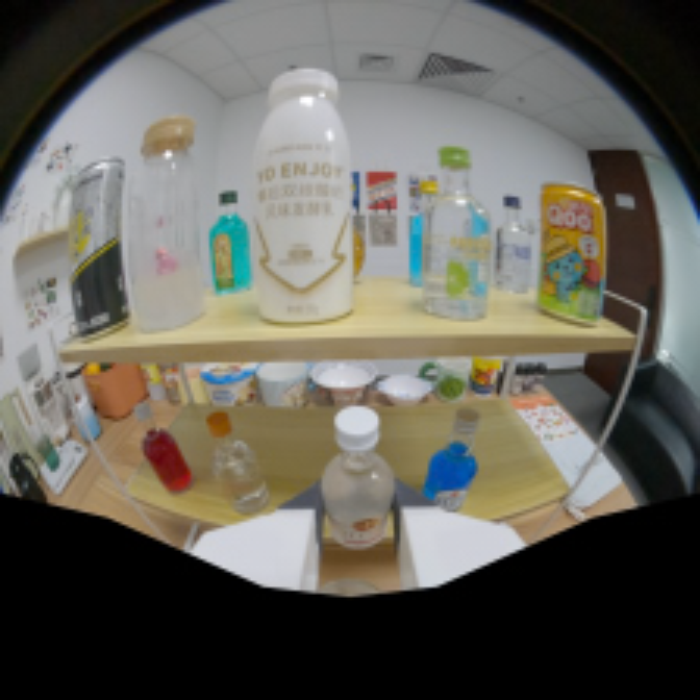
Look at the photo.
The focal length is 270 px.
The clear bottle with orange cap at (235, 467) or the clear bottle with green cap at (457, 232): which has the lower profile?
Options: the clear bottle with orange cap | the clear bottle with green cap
the clear bottle with orange cap
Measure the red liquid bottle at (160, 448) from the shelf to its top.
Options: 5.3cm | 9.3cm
9.3cm
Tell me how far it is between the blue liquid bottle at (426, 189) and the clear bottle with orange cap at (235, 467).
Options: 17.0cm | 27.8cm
27.8cm
